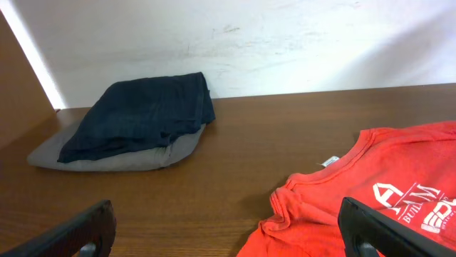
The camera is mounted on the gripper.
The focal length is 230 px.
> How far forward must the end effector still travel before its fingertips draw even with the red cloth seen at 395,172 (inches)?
7.8 inches
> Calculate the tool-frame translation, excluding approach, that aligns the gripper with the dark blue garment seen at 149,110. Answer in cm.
left 16.1 centimetres, then down 10.0 centimetres
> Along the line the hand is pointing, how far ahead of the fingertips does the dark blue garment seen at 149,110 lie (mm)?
367 millimetres
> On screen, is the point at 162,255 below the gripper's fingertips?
yes
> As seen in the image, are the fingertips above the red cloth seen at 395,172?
no
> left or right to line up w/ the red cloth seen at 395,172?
right
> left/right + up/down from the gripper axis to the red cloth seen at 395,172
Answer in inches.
right 9.4 inches, then down 5.1 inches
